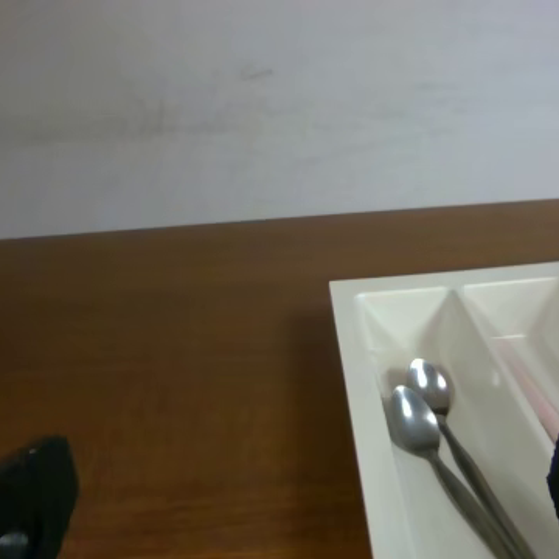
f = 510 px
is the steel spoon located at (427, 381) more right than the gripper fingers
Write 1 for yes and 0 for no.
1
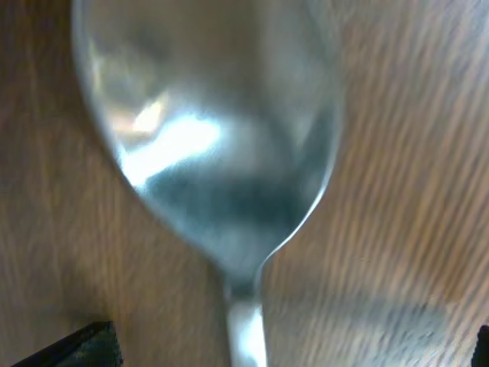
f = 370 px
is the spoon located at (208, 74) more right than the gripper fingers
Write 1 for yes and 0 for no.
0
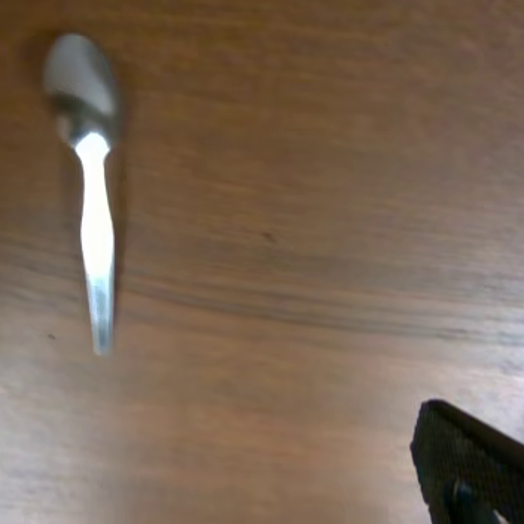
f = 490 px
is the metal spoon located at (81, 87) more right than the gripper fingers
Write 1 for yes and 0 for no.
0
